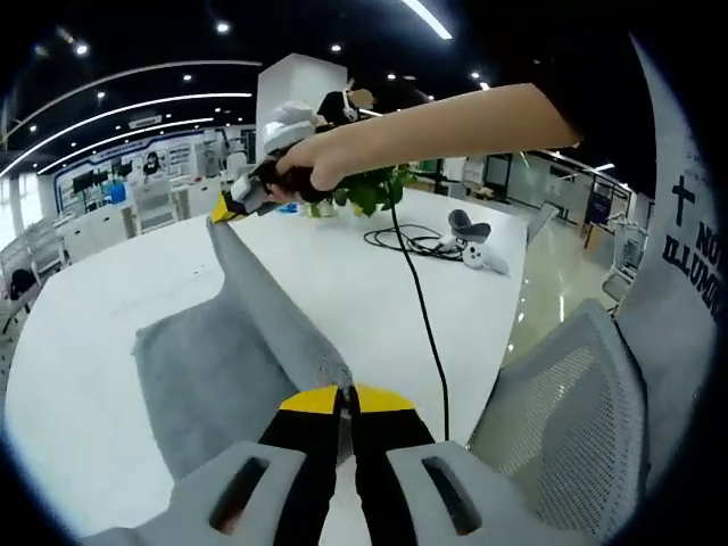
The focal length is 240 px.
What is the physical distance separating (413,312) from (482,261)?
30.0cm

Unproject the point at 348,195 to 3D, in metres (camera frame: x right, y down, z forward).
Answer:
(-0.024, -0.247, 0.702)

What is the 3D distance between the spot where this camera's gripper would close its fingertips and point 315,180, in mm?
197

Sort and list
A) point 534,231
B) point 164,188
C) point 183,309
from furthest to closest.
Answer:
point 164,188
point 534,231
point 183,309

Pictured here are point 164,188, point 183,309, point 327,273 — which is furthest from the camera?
point 164,188

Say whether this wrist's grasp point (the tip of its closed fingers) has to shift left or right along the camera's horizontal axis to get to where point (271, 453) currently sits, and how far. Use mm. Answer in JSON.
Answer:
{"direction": "left", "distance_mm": 22}

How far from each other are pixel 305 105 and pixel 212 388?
0.375 m

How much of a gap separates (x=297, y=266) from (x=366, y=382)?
33.2cm

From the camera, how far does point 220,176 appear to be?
245.5cm

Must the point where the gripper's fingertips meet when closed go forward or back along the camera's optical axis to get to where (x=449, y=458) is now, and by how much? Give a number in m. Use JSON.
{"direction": "back", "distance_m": 0.074}

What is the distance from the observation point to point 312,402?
0.091m

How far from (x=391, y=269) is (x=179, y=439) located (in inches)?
20.31

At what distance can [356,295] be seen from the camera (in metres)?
0.451

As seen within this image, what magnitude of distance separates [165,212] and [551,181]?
7.718m

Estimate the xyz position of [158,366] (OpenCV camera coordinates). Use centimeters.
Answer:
(-28.5, 12.9, 24.2)

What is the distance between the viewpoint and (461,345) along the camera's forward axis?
343mm

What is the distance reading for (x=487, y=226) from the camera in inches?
27.27

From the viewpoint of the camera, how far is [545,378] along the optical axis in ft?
0.668

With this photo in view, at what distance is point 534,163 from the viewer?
4.538 meters

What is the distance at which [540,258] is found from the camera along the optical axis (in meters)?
2.998

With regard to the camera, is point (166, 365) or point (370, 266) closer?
point (166, 365)

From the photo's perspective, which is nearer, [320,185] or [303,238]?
[320,185]

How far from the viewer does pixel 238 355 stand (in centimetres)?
29.5

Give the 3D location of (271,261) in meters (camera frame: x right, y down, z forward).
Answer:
(-0.204, -0.038, 0.553)

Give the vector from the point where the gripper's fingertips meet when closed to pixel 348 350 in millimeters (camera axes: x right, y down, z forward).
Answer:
(-8, 52, 201)

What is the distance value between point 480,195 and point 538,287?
3.836m

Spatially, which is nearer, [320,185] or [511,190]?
[320,185]
